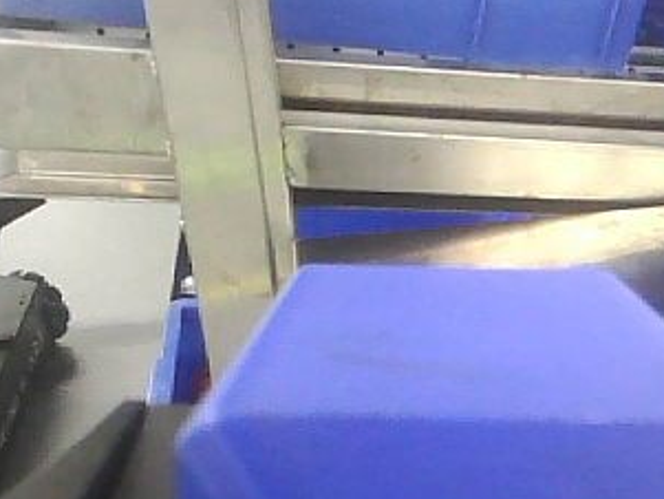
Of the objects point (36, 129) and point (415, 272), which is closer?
point (415, 272)

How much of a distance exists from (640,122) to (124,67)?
0.32 metres

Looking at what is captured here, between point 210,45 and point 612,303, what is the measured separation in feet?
1.68

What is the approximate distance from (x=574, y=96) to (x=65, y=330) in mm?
1301

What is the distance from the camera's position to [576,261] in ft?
2.02

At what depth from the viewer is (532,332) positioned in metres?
0.10

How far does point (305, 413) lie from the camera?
73mm

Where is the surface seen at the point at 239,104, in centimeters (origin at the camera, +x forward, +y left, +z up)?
(61.5, 5.1, 8.0)

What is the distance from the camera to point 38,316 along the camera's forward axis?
172.9 centimetres

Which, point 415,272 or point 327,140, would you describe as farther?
point 327,140

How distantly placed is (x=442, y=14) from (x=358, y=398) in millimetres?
676

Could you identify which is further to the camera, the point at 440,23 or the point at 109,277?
the point at 109,277

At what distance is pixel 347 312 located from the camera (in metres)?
0.10

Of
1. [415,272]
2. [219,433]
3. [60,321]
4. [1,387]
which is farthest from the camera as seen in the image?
[60,321]

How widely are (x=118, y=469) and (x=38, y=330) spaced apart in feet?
5.50

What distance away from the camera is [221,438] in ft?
0.24

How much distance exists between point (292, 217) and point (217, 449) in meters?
0.58

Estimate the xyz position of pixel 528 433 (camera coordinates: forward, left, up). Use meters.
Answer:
(0.072, -0.013, -0.012)

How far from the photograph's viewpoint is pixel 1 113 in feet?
2.18

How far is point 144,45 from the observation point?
2.154ft

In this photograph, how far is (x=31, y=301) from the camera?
171.0 cm

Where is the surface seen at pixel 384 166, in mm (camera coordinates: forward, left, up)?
(652, -31, 50)

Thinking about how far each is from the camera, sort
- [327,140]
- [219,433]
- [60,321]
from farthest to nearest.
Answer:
[60,321] → [327,140] → [219,433]
